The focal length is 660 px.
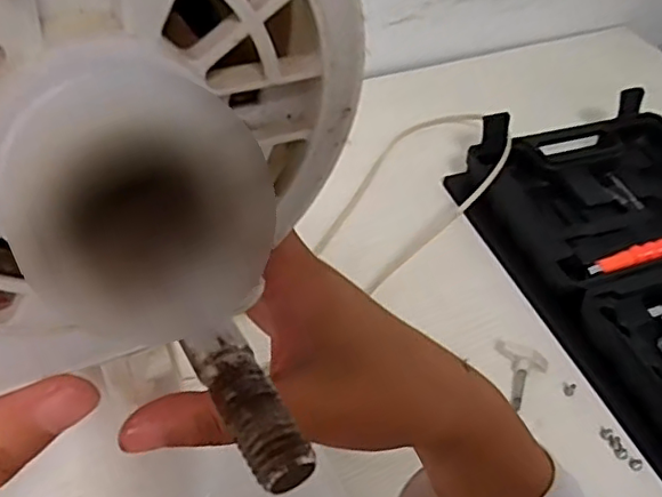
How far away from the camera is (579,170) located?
0.58m

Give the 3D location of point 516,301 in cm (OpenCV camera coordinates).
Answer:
(14.4, 4.2, 50.9)

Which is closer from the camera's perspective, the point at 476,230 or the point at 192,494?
the point at 192,494

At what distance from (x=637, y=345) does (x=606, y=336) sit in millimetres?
22

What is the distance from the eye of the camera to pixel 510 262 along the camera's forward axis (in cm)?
53.1

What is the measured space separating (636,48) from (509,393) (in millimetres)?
547

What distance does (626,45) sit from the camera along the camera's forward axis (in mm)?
814

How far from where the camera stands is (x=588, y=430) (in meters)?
0.44

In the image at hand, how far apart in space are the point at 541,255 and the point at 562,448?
0.15 meters

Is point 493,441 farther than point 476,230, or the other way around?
point 476,230

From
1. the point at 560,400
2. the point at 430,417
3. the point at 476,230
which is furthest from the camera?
the point at 476,230

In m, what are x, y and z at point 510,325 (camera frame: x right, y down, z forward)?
(0.134, 0.058, 0.488)

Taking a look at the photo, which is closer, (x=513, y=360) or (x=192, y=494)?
(x=192, y=494)

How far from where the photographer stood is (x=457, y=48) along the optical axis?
78.5 cm

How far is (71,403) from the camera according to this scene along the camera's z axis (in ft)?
0.47

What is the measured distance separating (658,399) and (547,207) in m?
0.19

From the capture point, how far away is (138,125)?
9.7cm

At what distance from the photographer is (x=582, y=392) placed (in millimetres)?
453

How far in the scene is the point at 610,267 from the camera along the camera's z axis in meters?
0.51

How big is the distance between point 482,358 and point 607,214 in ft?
0.61

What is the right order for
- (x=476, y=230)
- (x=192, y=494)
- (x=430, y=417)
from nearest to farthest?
(x=430, y=417)
(x=192, y=494)
(x=476, y=230)

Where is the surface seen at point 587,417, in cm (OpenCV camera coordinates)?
(17.6, 11.7, 44.4)

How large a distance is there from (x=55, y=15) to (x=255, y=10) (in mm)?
31
